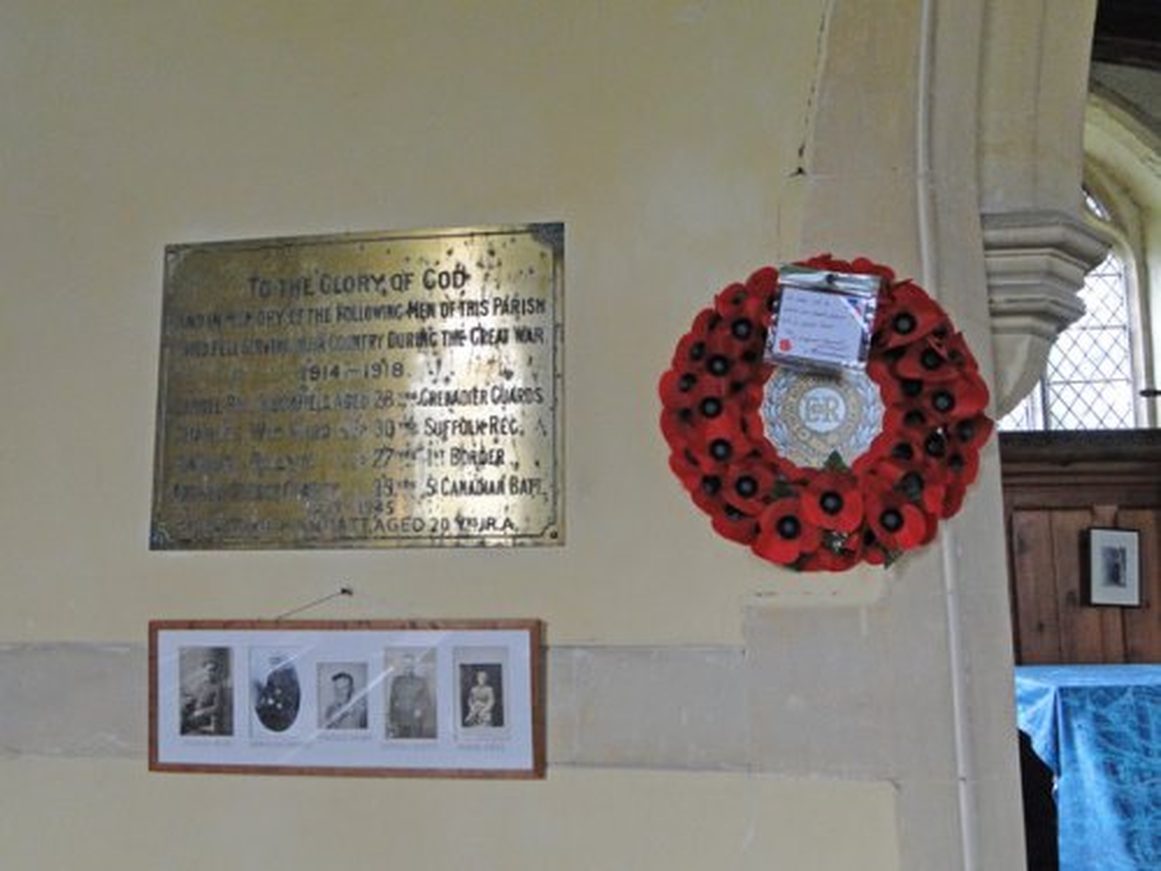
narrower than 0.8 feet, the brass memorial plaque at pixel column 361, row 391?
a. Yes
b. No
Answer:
b
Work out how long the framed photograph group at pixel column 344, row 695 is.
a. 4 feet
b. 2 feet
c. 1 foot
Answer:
b
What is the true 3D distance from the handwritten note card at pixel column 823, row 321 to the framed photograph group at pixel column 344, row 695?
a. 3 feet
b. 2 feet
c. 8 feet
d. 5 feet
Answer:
a
